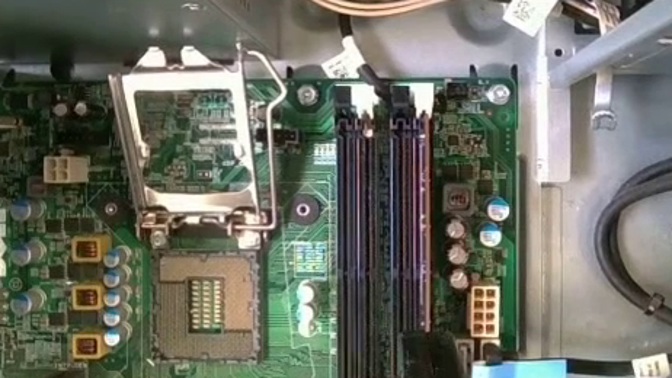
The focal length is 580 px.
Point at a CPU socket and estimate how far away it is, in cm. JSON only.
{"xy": [205, 298], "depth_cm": 22.0}
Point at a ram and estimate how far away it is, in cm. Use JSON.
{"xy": [419, 226], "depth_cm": 21.0}
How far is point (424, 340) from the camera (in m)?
0.151
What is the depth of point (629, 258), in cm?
23.2
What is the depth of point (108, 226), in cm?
22.2
